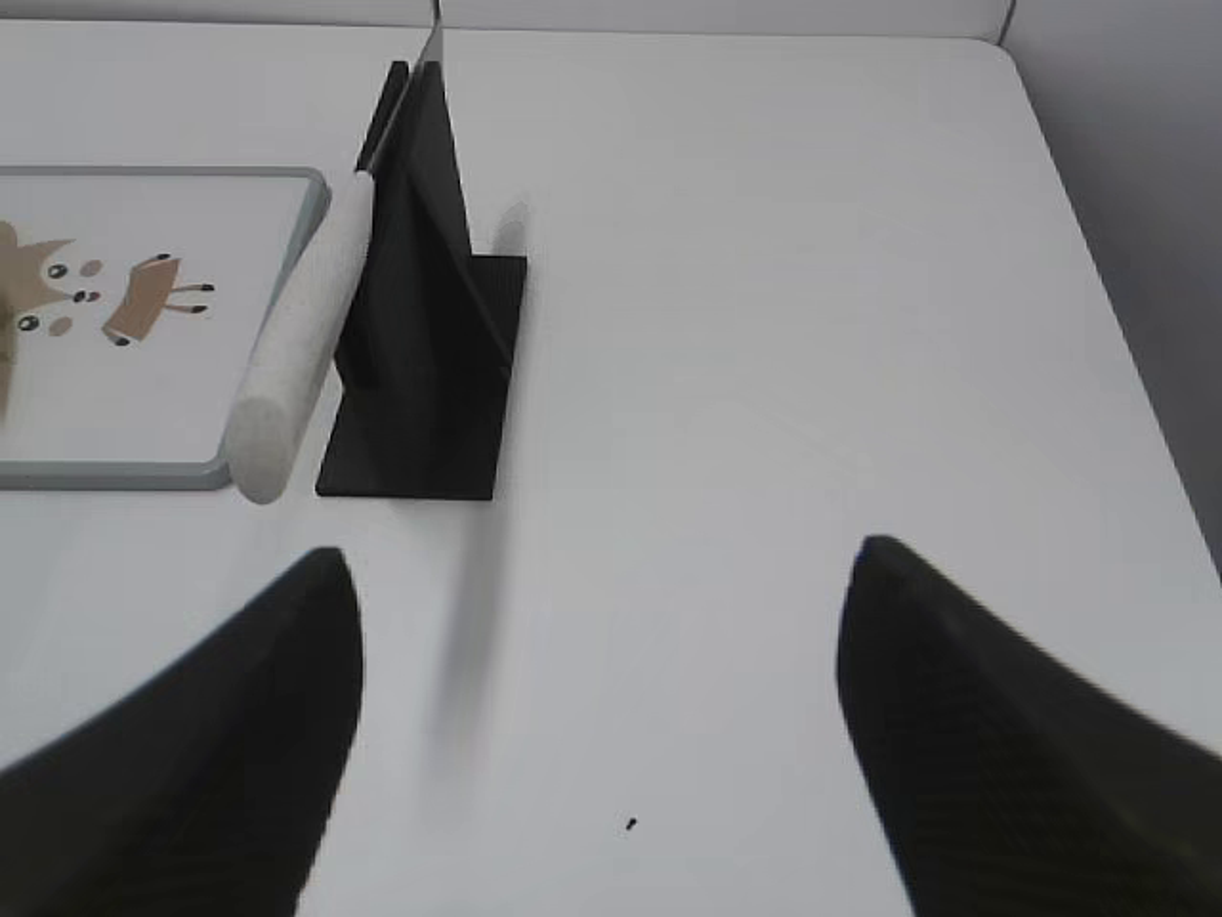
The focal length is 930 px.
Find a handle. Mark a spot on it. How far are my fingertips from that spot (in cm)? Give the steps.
Where the fingertips would meet: pixel (605, 620), depth ≈ 12.1 cm
Handle: pixel (277, 396), depth ≈ 25.6 cm
Forward = object depth − fingertip depth = 25.6 − 12.1 = 13.5 cm
Right of the fingertips ≈ -9.1 cm
Down from the fingertips ≈ -3.3 cm
Distance = √(forward² + right² + down²) = √(13.5² + (-9.1)² + (-3.3)²) = 16.6 cm
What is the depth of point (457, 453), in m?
0.422
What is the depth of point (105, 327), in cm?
46.7
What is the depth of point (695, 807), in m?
0.331
